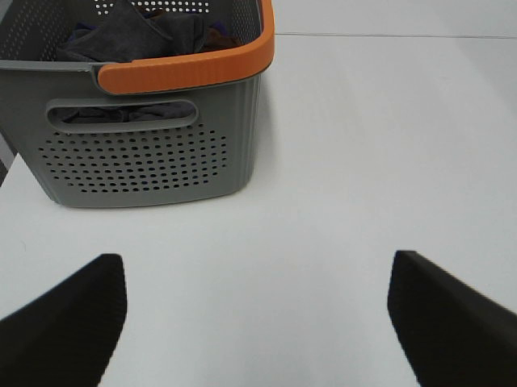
Calculate the end-effector-frame translation, excluding approach, that aligns the gripper with the towel at [128, 31]. Reply in plain English.
14.6 centimetres left and 6.4 centimetres up, roughly.
How far should you strafe to line up with the grey perforated basket at [137, 161]? Reply in plain English.
Estimate: 11.1 centimetres left.
Along the approach axis only, how far from the fingertips to the grey perforated basket at [137, 161]? Reply in plain English.
26.5 centimetres from the fingertips.
Distance from the jaw tips to the towel at [128, 31] along the approach axis? Reply in plain English.
Still 40.5 centimetres.
